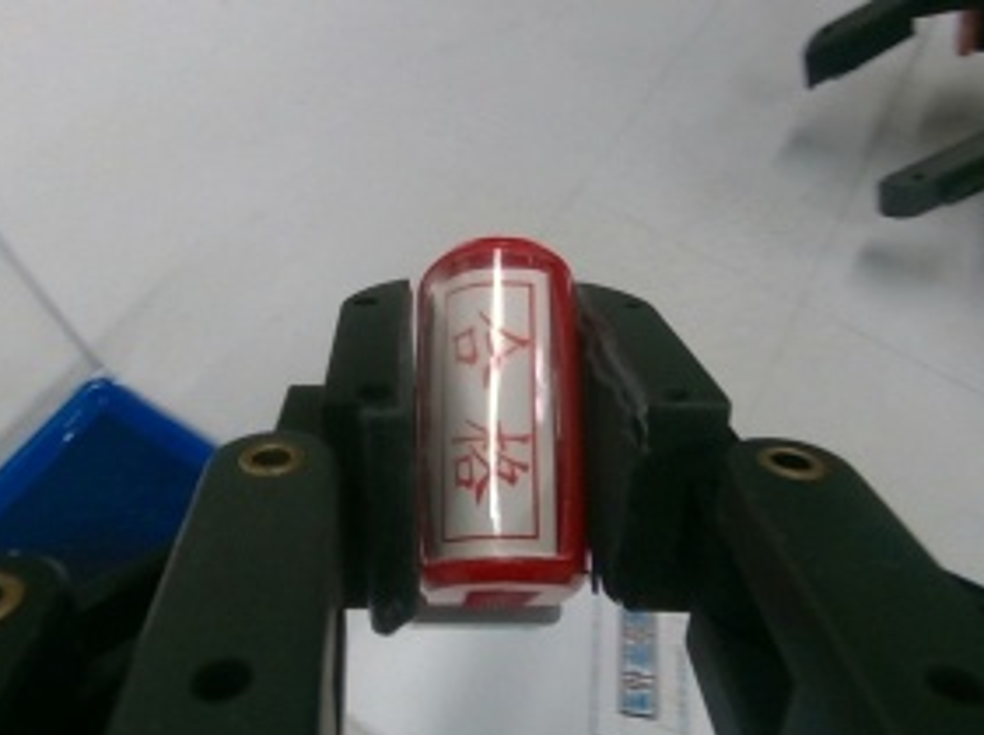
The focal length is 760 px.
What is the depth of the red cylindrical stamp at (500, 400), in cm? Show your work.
Actual size ≈ 5.0 cm
Endpoints: (500, 239), (500, 607)
Apparent size = 607 − 239 = 368 px
Distance = focal length × actual size ÷ apparent size = 760 × 5.0 ÷ 368 = 10.3 cm
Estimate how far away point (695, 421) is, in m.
0.082
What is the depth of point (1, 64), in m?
0.297
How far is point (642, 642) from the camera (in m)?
0.202
